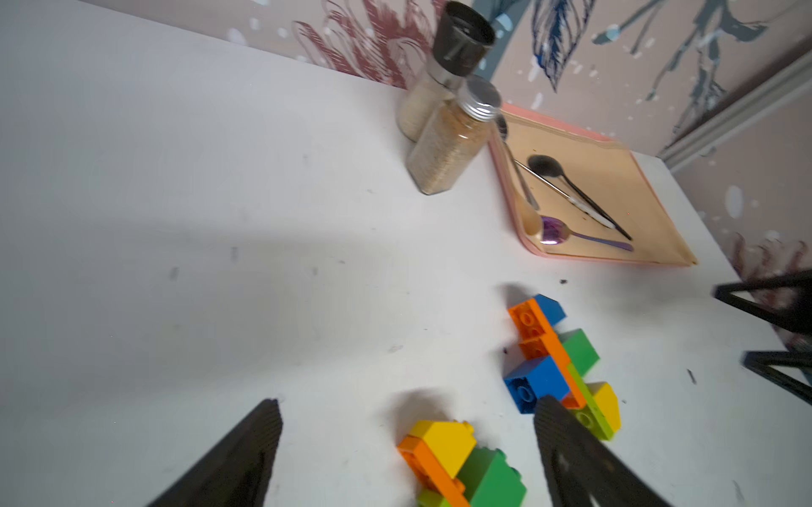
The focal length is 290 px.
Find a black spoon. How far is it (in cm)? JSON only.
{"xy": [545, 166], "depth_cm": 43.6}
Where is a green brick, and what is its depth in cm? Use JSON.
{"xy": [579, 349], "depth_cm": 28.5}
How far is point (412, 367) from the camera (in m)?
0.242
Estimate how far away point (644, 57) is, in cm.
50.6
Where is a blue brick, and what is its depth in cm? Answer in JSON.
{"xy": [534, 381], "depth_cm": 24.7}
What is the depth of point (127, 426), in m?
0.166
